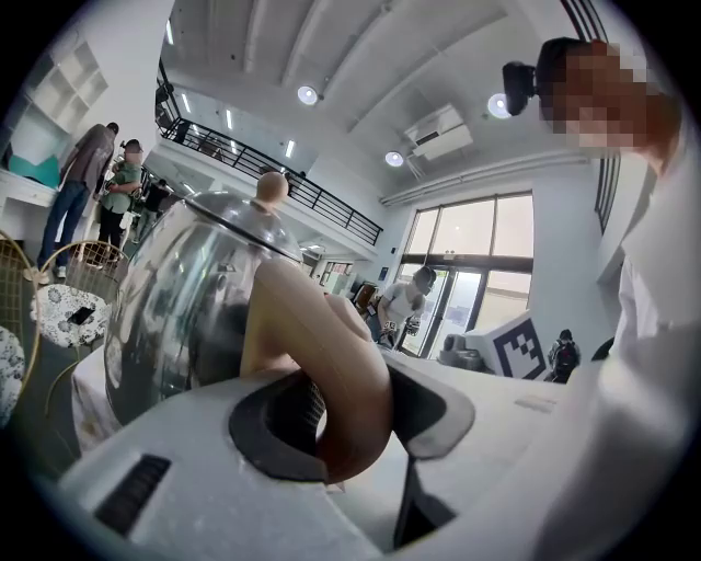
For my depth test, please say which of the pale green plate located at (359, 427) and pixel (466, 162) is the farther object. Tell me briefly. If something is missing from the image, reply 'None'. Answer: None
